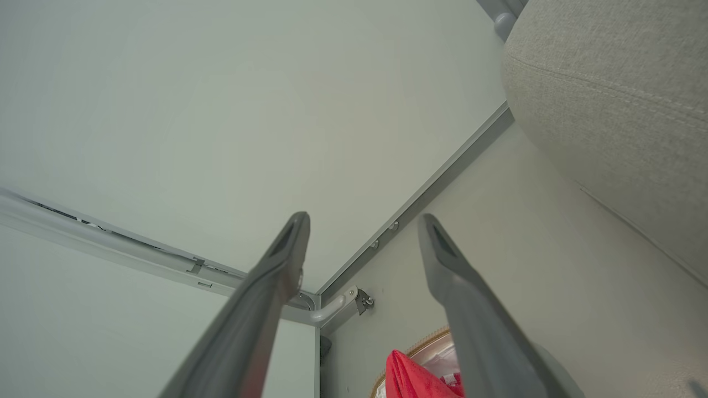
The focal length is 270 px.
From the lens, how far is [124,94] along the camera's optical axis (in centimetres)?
54.4

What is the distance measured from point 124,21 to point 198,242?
566mm

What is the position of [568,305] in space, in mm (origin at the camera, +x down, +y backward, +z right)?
(173, -425, 347)

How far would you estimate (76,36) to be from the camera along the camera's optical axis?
1.545 ft

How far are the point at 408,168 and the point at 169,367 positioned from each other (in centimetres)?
72.1

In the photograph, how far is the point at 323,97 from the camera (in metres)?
0.60

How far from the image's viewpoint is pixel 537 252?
50.1 centimetres

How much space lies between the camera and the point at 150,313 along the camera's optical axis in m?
0.62

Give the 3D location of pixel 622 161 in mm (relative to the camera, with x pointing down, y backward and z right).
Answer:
(-30, -208, 215)

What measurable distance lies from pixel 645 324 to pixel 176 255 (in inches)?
40.54

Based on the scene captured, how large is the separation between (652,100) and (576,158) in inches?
4.47

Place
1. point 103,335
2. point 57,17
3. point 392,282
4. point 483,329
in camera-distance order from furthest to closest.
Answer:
1. point 392,282
2. point 103,335
3. point 57,17
4. point 483,329

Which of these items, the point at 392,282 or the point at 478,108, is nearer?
the point at 478,108

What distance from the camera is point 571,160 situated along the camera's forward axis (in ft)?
0.95

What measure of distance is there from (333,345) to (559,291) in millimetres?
699

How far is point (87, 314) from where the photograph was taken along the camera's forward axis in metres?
0.55

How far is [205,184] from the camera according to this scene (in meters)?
0.69

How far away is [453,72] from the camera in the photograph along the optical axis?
588mm

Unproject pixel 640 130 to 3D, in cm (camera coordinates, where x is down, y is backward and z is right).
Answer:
(-4.8, -18.2, 20.4)

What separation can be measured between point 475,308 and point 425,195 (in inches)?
31.83

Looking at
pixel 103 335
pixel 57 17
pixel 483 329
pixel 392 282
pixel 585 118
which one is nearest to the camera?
pixel 483 329

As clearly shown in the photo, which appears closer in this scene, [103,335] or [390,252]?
[103,335]

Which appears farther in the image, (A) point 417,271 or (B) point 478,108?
(A) point 417,271
